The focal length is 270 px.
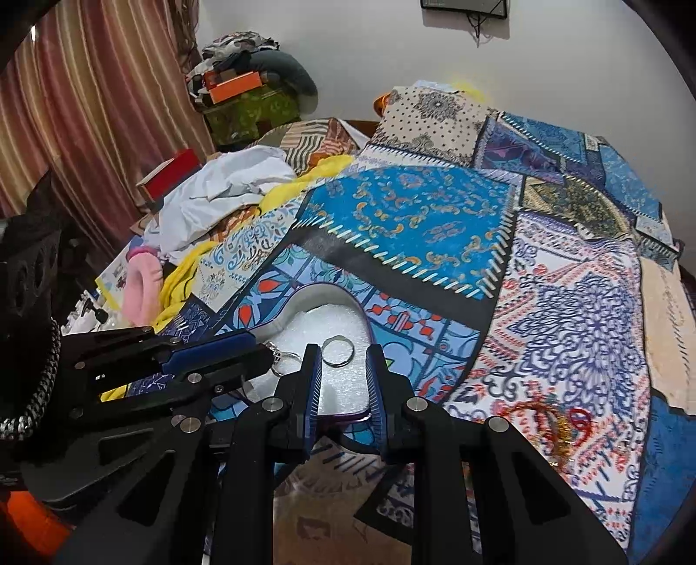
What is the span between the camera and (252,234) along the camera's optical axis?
0.992ft

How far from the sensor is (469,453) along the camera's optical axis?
0.063 meters

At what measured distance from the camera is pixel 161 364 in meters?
0.115

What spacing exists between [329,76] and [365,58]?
10.26 inches

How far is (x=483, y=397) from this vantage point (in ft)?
0.393

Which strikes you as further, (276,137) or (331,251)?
(276,137)

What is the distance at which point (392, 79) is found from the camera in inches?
42.88

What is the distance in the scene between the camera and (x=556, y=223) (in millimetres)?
221

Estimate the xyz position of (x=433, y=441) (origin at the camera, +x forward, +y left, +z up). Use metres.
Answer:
(0.061, -0.026, -0.042)

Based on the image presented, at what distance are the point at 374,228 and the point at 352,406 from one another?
0.173 metres

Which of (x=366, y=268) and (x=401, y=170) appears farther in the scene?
(x=401, y=170)

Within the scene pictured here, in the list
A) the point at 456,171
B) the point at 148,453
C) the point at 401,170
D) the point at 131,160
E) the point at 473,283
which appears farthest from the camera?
the point at 131,160

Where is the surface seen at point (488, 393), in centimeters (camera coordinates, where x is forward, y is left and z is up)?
(12.0, -8.0, -5.7)

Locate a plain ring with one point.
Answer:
[338,351]

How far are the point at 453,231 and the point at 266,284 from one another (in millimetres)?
184

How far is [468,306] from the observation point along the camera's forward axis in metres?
0.197

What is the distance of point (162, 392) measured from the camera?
3.53 inches

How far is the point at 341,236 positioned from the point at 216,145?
1676mm
